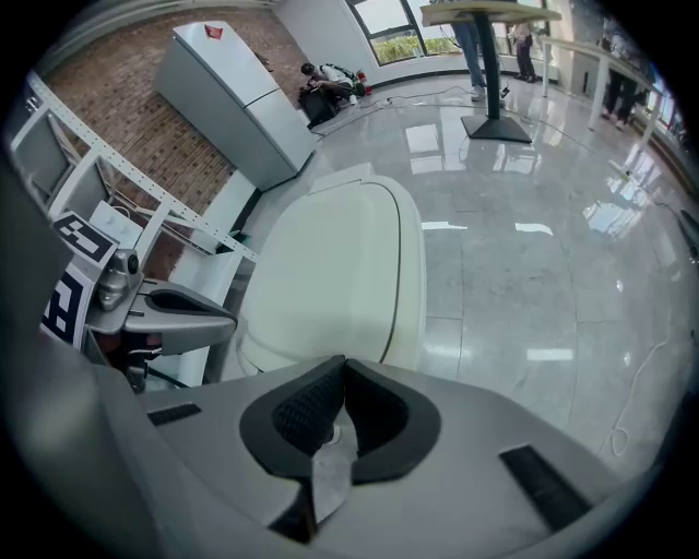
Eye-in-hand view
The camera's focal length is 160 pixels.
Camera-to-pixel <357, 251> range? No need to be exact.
around 144 mm
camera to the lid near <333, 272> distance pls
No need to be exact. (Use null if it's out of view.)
around 146 mm
